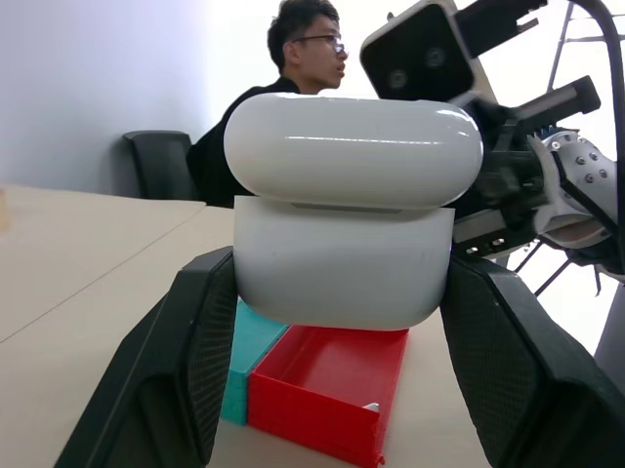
Query: Which of the point at (394, 381) and the point at (471, 282) is at the greater distance from the camera?
Result: point at (394, 381)
Query: The point at (400, 223) — depth? Measure in inches. Just the number.
Result: 3.3
Query: From the camera, how far is the point at (369, 177)? Measure in inches. Just the number.
Result: 3.0
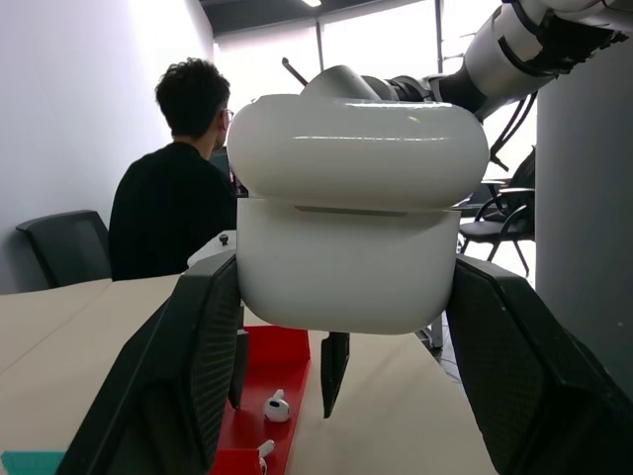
Query: Which of the point at (424, 284) and the point at (393, 402) is at the greater distance from the camera?
Result: point at (393, 402)
Query: The point at (308, 416) — depth? Measure in inches. Just the number.
Result: 10.8
Query: From the camera, how far is the point at (336, 321)? Measure in inches. Just the number.
Result: 3.4
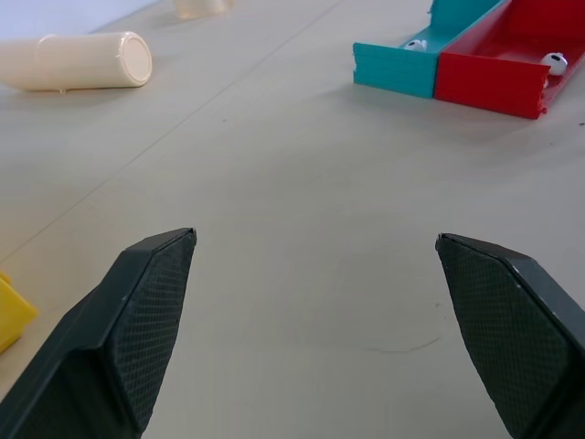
Query: Which of the point at (379, 353) and the point at (79, 307) is at the greater distance from the camera?
Result: point at (379, 353)
Query: The point at (135, 416) — depth? Measure in inches. Just the number.
Result: 2.5
Query: From the camera, how far is the point at (530, 374)? Measure in inches. Just the number.
Result: 2.5
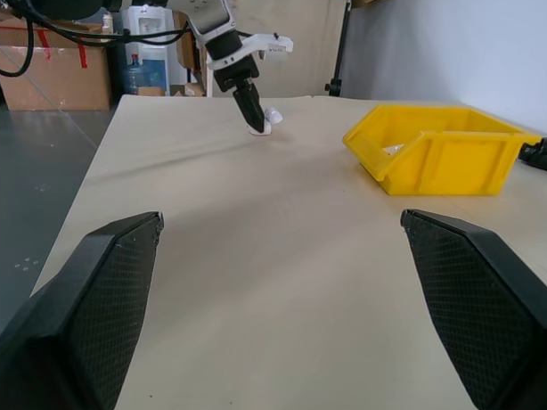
Query: Which of the point at (255, 188) and the point at (320, 97) is at the greater distance from the camera?
Result: point at (320, 97)
Query: The point at (118, 397) — depth? Measure in inches. Just the number.
Result: 2.7
Query: From the camera, how far is the point at (277, 52)? Measure in inches. Just the number.
Result: 18.9
